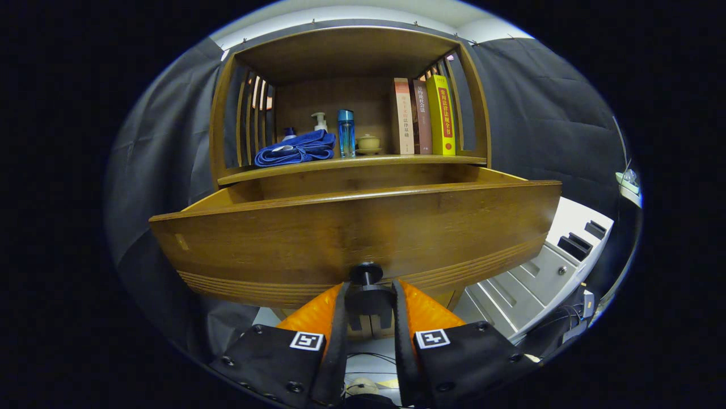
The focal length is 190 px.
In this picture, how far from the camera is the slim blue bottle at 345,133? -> Approx. 0.545 m
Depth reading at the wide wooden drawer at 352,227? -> Approx. 0.136 m
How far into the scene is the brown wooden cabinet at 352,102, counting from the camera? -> Approx. 0.547 m
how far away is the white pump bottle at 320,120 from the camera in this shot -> Approx. 0.537 m
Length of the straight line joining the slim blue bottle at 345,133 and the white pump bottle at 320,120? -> Approx. 0.108 m
